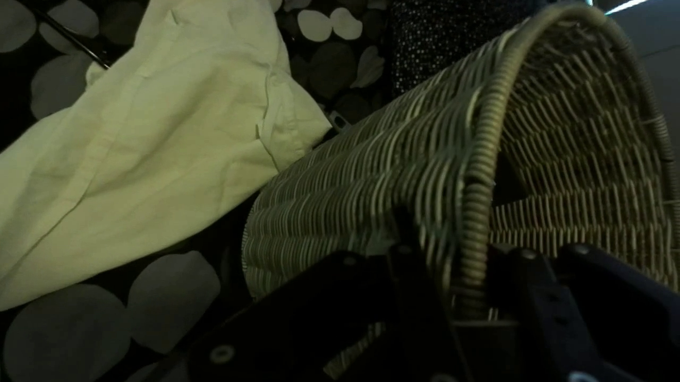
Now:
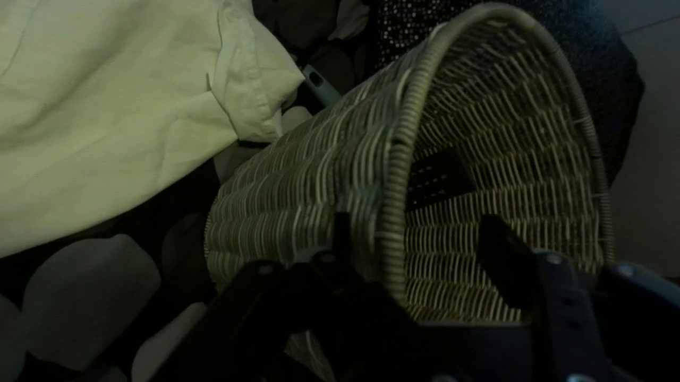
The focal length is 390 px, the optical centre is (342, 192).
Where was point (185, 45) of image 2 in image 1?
[240, 105]
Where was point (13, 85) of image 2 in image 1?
[123, 142]
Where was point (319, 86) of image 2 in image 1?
[342, 127]
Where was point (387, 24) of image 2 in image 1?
[398, 76]
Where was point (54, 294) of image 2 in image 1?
[148, 296]
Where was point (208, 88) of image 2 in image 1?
[257, 136]
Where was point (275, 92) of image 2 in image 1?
[308, 138]
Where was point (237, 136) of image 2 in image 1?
[278, 172]
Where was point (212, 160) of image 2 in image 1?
[259, 192]
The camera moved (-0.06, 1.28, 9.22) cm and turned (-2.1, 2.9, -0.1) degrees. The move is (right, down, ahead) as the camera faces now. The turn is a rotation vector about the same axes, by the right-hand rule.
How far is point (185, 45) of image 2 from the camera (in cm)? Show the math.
In image 1: (240, 105)
Lens distortion: small
Without the rotation = (240, 105) rotated by (2.1, -2.9, 0.1) degrees = (218, 88)
Parallax in y = 88 - 45 = 43 px
Pixels from centre = 88 - 192 = -104 px
Depth = (focal length × move down - pixels from centre × move ahead) / parallax = (390 × 1.28 - (-104) × 9.22) / 43 = (499.2 - (-958.88)) / 43 = 1458.08 / 43 = 33.9 cm
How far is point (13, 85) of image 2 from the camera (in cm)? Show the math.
In image 1: (123, 142)
Lens distortion: small
Without the rotation = (123, 142) rotated by (2.1, -2.9, 0.1) degrees = (95, 125)
Parallax in x = 95 - 13 = 82 px
Pixels from centre = 95 - 342 = -247 px
Depth = (focal length × move right - pixels from centre × move ahead) / parallax = (390 × (-0.06) - (-247) × 9.22) / 82 = (-23.4 - (-2277.34)) / 82 = 2253.94 / 82 = 27.5 cm
